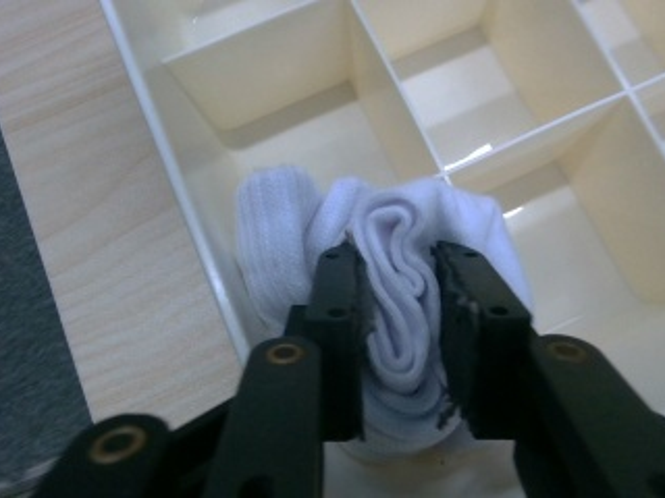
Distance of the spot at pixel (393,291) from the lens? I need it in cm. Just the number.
9.4
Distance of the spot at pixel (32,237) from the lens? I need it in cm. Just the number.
82.7
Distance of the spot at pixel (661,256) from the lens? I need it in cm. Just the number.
13.2
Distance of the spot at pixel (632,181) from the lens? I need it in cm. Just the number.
13.0
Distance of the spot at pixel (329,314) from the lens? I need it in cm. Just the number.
7.7
